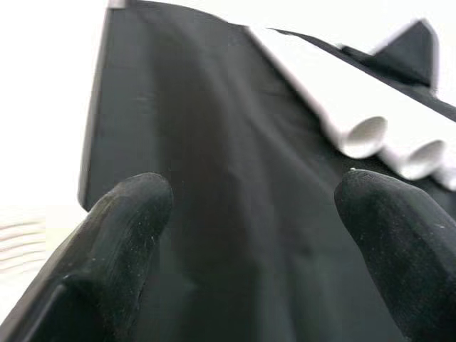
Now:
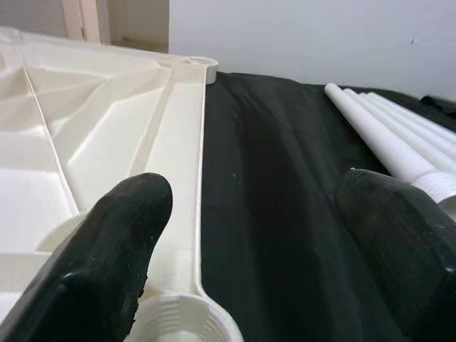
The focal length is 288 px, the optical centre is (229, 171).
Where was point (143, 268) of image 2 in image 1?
on the gripper
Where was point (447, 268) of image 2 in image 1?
on the gripper
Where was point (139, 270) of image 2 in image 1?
on the gripper
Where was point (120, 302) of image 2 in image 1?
on the gripper
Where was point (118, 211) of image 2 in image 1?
on the gripper
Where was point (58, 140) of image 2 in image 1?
out of view
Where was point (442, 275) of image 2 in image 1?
on the gripper
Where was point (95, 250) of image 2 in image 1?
on the gripper
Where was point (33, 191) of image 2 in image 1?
out of view
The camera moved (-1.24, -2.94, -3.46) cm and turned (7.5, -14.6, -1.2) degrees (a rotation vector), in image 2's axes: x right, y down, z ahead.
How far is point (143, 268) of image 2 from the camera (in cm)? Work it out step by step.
Match in image 1: it moves with the camera, so can't triangulate
Depth ≈ 7.6 cm
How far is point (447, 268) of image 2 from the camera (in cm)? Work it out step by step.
Match in image 1: it moves with the camera, so can't triangulate
Depth ≈ 5.5 cm
